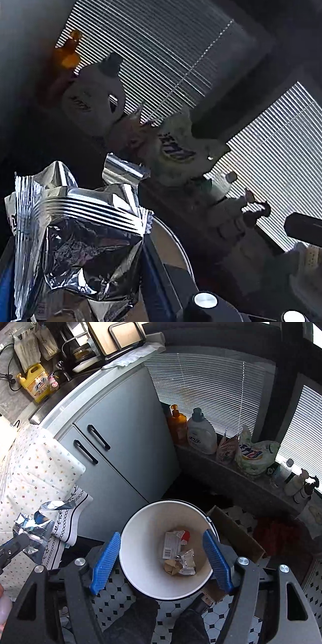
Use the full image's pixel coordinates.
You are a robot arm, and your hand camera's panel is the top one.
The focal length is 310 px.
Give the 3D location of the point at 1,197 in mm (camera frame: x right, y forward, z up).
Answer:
(-549, 971, -130)

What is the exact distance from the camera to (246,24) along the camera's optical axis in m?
0.667

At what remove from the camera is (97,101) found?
31.51 inches

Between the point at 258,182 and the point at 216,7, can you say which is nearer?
the point at 216,7

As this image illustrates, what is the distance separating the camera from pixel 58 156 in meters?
0.941

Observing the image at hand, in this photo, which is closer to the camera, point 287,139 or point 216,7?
point 216,7

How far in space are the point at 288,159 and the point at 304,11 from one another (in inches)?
16.49

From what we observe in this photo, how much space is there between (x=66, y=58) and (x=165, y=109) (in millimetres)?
308

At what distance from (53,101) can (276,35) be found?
2.061 ft

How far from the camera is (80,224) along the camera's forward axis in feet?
0.335

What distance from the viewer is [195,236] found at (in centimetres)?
98.0

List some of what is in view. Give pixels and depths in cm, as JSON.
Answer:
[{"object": "crumpled foil wrapper", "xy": [79, 246], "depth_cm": 10.3}]

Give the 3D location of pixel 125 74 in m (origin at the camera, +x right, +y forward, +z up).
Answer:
(-0.092, 0.830, 0.240)

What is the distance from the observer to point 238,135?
0.864m

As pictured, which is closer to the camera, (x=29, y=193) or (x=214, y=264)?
(x=29, y=193)

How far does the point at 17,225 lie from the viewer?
97 millimetres

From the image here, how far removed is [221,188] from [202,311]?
33.17 inches

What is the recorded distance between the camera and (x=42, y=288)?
0.309 feet
